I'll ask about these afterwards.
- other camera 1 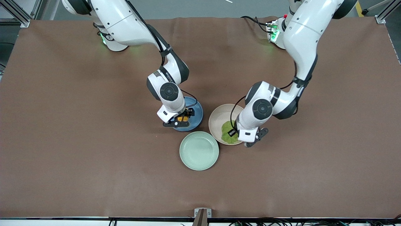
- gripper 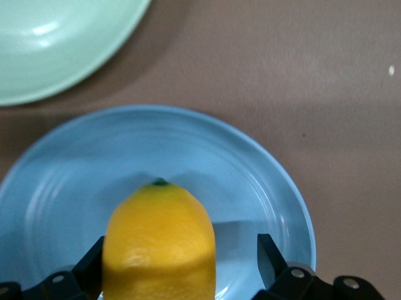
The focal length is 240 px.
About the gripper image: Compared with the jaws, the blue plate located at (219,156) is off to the right.
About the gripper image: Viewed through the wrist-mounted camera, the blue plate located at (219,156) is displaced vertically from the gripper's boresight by 56 mm up.
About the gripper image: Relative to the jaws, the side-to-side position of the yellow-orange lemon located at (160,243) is 9 mm to the left.
